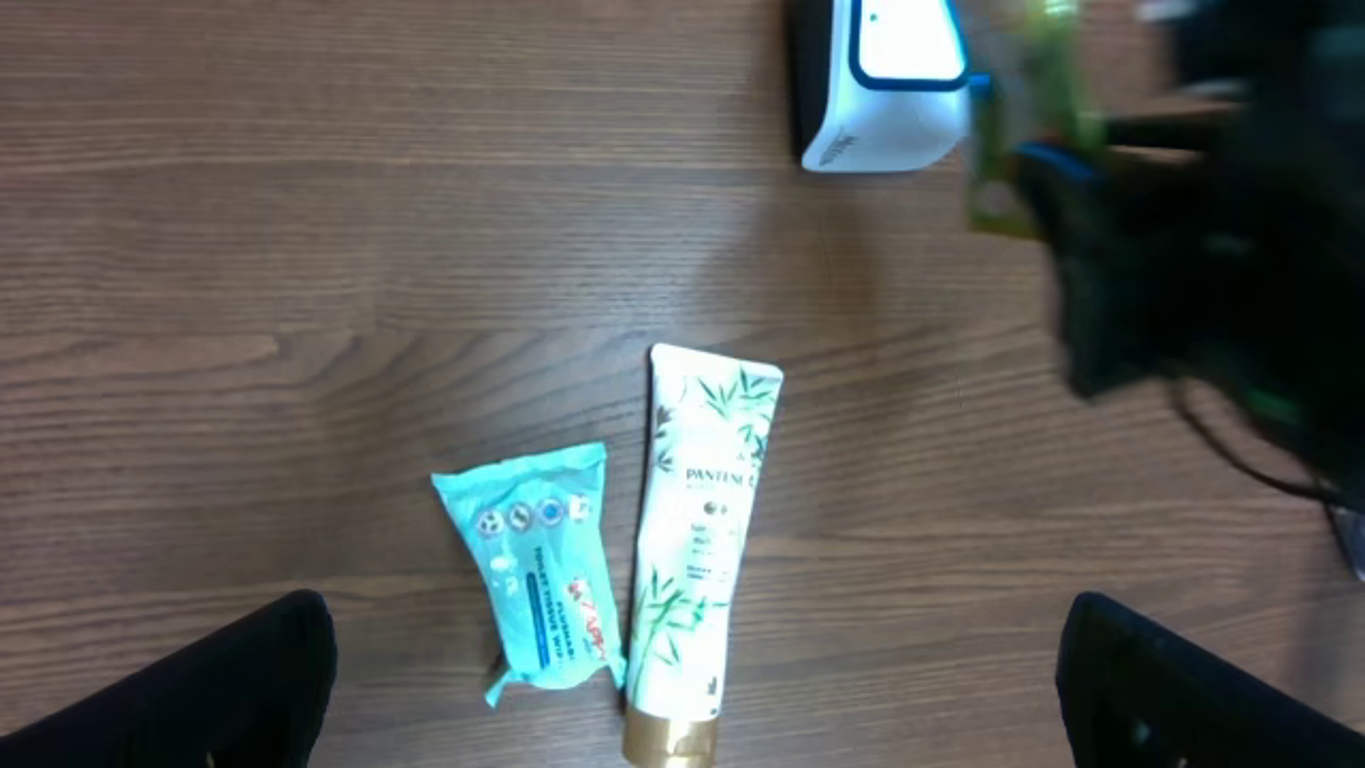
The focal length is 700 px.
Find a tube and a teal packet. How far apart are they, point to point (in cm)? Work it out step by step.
Tube: pixel (713, 391), depth ≈ 37.2 cm
Teal packet: pixel (523, 502), depth ≈ 34.8 cm
Difference in the image plane ≈ 11.1 cm
Depth difference = 37.2 − 34.8 = 2.4 cm
Total distance = √(difference in the image plane² + depth difference²) = √(11.1² + 2.4²) = 11.4 cm
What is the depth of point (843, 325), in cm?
41.2
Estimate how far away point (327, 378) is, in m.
0.351
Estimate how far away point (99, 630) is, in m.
0.326
